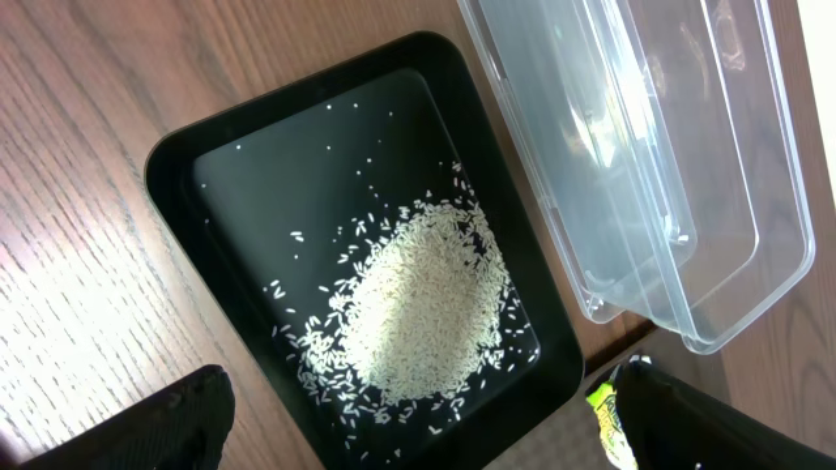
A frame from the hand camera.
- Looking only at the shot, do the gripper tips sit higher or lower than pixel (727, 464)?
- higher
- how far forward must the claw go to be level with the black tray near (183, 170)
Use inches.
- 6.3 in
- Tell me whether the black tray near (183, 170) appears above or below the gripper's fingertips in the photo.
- above
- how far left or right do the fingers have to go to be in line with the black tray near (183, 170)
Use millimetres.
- 134 mm left
